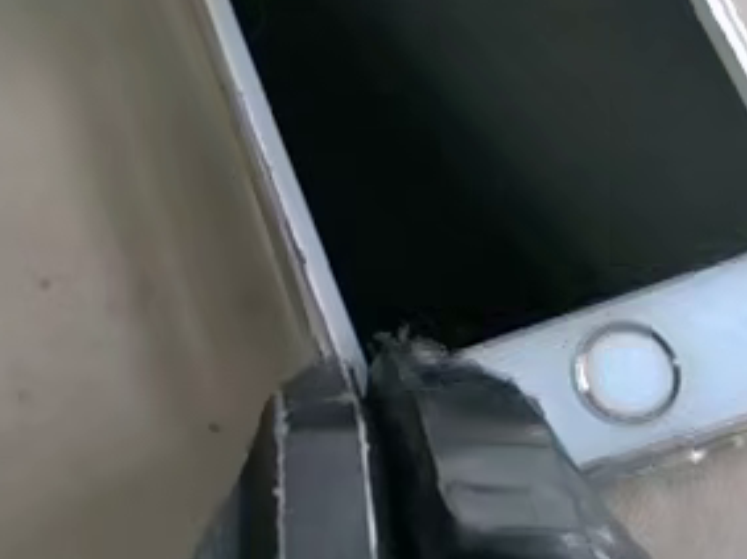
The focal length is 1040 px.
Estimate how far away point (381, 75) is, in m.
0.116
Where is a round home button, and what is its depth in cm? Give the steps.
Position in the image: (629, 375)
Edges: (586, 401), (667, 347)
Apparent size = √((667 − 586)² + (401 − 347)²) = 97 px
True size ≈ 1.0 cm
Distance from the camera = focal length × true size ÷ apparent size = 1040 × 1.0 ÷ 97 = 10.7 cm
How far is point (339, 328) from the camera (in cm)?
10.5
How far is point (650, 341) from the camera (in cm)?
10.4
